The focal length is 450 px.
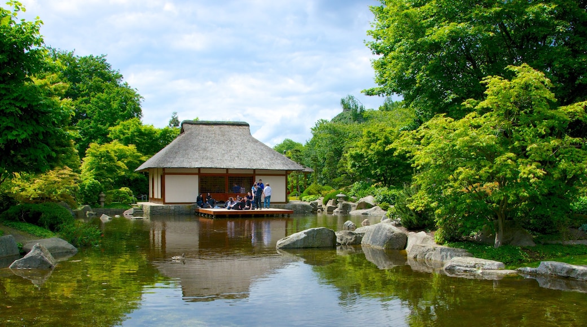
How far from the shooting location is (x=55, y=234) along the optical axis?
1258 cm

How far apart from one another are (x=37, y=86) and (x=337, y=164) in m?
32.6

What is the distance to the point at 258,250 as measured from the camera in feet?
39.6

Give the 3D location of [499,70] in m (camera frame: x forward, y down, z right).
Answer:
(13.23, -2.72, 6.04)

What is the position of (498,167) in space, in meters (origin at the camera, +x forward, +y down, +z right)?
(9.16, 0.07, 4.16)

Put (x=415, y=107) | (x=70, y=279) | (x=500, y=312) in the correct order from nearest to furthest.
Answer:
1. (x=500, y=312)
2. (x=70, y=279)
3. (x=415, y=107)

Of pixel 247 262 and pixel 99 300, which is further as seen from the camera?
pixel 247 262

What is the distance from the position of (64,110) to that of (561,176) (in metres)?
11.8

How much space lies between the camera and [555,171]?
9.12 metres

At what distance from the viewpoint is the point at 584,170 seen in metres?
9.02

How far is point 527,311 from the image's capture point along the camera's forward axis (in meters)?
6.53

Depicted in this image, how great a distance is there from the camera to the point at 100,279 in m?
8.27

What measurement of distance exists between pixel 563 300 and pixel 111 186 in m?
29.1

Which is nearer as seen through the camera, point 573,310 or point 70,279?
point 573,310

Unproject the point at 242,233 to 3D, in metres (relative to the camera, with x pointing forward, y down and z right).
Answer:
(15.76, 2.45, -1.78)

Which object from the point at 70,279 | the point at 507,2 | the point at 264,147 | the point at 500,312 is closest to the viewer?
the point at 500,312

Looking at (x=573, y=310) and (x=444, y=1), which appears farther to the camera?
(x=444, y=1)

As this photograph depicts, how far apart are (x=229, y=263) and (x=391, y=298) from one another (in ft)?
13.5

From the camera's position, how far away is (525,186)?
917 cm

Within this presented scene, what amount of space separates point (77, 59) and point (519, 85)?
48.1m

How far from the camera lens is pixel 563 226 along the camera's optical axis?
36.2ft

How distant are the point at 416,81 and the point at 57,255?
11.5 metres

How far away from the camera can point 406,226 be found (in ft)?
46.2
